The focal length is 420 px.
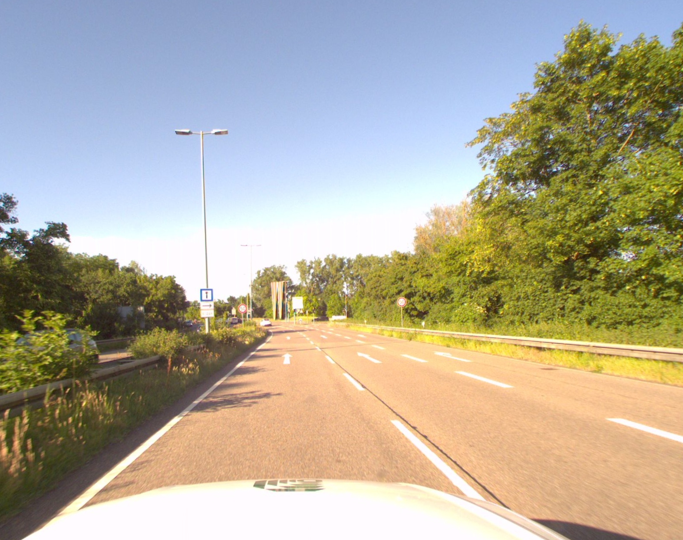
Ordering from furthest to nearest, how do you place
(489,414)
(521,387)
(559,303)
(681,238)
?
(559,303)
(681,238)
(521,387)
(489,414)

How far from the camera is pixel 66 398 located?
5.42m

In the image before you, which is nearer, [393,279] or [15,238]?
[15,238]

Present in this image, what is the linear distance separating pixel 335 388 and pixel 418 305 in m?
33.9

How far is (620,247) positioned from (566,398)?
37.8 feet

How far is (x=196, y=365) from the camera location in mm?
11124

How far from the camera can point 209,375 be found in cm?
1136

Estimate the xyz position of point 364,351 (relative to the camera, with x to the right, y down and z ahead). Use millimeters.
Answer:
(1016, 3937, 20519)

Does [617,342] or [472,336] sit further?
[472,336]

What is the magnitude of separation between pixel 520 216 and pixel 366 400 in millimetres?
19663

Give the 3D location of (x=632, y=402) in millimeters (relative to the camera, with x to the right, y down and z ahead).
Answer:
(5147, 2389, 8187)

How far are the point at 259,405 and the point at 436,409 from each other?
3.09 metres

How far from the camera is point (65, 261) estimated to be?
36.2m

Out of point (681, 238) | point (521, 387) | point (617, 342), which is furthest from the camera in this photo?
point (681, 238)

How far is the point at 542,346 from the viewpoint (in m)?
16.0

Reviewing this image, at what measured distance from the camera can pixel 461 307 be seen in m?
31.2

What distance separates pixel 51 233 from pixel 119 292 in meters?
33.4

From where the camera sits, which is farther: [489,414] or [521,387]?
[521,387]

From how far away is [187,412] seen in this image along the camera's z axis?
6.72 meters

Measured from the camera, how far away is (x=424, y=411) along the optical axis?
23.6ft

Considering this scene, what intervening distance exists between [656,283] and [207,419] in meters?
18.0

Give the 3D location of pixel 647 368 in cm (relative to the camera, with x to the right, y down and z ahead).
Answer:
(717, 239, 1101)

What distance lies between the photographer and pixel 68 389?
5650mm
